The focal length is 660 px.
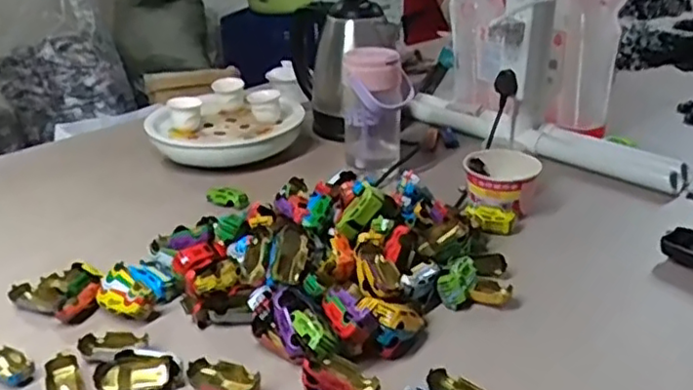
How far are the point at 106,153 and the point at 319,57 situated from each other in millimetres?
390

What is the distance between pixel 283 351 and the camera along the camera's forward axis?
0.618m

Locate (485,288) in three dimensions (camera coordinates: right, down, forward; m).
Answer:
(0.149, 0.100, 0.704)

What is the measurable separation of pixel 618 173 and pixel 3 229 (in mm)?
831

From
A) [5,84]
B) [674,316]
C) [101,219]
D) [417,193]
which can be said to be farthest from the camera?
[5,84]

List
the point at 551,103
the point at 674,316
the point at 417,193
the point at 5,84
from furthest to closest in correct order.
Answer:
the point at 5,84 → the point at 551,103 → the point at 417,193 → the point at 674,316

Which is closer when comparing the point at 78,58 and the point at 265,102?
the point at 265,102

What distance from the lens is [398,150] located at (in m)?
0.974

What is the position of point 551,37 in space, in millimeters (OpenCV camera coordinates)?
(307, -236, 983)

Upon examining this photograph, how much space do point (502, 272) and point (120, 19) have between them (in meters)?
2.108

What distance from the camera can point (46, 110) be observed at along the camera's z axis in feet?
7.457

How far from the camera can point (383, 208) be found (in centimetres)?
72.6

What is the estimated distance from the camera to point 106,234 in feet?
2.829

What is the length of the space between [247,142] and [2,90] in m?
1.714

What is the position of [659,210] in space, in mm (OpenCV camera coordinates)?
(391, 19, 820)

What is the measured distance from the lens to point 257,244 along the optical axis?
0.707 meters

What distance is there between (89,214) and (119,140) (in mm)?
218

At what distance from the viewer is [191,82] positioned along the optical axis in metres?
2.306

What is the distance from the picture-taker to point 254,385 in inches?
22.29

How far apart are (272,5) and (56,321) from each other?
1.847 metres

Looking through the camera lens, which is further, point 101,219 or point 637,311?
point 101,219

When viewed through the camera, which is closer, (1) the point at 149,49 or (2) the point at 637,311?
(2) the point at 637,311

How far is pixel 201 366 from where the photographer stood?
587 mm
